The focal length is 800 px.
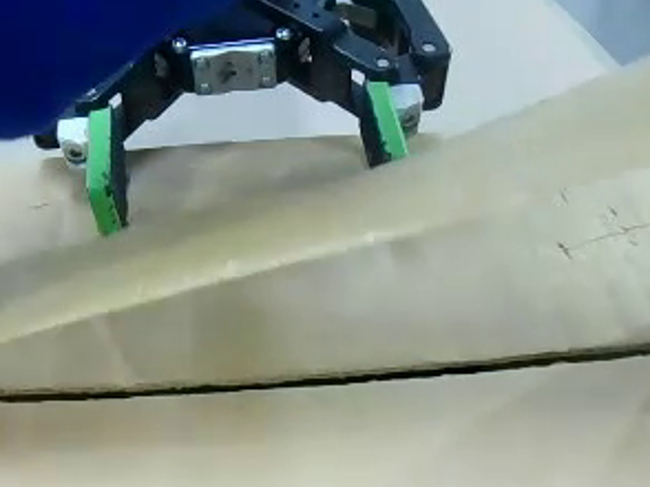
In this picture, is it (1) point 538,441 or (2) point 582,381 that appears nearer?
(1) point 538,441

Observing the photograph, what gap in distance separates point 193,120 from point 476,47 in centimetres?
25.0

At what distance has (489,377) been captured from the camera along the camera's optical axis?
206mm

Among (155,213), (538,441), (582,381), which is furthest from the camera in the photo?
(155,213)

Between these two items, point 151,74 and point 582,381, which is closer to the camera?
point 582,381

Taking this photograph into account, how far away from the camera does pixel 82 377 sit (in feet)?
0.666

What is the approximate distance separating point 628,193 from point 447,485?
0.525ft

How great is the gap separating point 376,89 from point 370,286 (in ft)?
0.224

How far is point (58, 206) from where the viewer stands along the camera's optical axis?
28.0 centimetres

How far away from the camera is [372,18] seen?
1.022 ft

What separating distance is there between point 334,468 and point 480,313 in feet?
0.229

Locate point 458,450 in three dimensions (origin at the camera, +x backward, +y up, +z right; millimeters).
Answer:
(-180, -47, 32)

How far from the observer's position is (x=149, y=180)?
0.287 m

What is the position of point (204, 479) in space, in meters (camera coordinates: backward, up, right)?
(-0.177, -0.054, -0.027)

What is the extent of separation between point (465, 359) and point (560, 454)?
0.157ft

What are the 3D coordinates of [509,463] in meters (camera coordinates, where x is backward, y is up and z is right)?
(-0.167, -0.047, 0.041)

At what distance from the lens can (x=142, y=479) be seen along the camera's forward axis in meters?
0.177

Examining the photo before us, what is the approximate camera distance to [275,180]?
0.286 m

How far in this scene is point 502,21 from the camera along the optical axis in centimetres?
68.6

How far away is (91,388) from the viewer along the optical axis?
201 mm

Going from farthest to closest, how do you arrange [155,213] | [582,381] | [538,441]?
[155,213] → [582,381] → [538,441]

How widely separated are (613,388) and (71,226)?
7.20 inches
